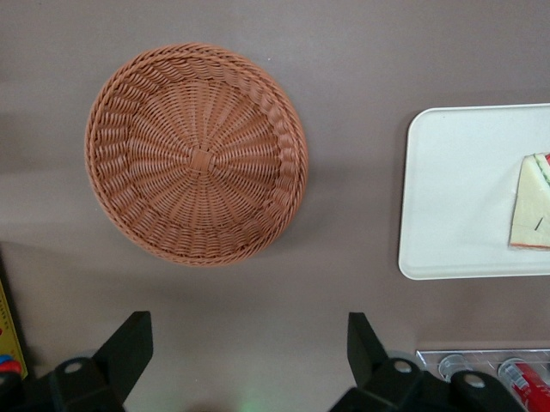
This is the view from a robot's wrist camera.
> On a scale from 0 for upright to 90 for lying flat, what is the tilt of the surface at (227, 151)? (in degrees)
84°.
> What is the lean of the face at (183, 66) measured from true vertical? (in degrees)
28°.
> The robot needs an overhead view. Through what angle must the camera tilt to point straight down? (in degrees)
17°.
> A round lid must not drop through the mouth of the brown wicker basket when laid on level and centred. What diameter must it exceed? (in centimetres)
27 centimeters.
